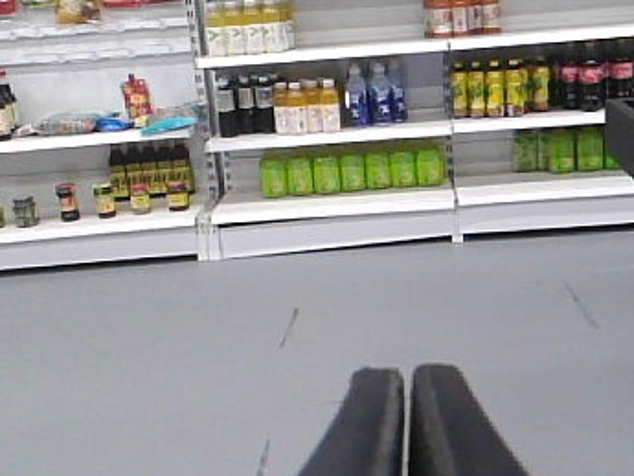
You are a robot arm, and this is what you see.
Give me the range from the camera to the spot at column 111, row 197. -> 3352 millimeters
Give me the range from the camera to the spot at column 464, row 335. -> 2431 millimeters
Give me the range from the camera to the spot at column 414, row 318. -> 2574 millimeters
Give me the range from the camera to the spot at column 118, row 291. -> 3048 millimeters
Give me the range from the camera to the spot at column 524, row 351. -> 2296 millimeters
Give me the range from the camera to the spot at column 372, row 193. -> 3351 millimeters
